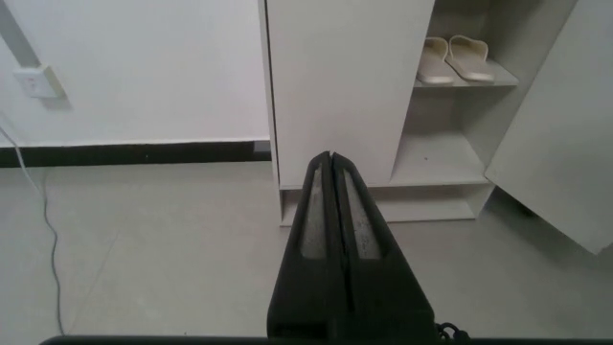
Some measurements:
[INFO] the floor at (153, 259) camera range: 73 cm.
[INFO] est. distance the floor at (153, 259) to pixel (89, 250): 16 cm.
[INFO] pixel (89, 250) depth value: 75 cm.
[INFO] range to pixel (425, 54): 65 cm.
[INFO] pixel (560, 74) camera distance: 52 cm.
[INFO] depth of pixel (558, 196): 58 cm.
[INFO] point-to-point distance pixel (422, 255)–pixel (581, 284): 35 cm.
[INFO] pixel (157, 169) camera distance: 93 cm.
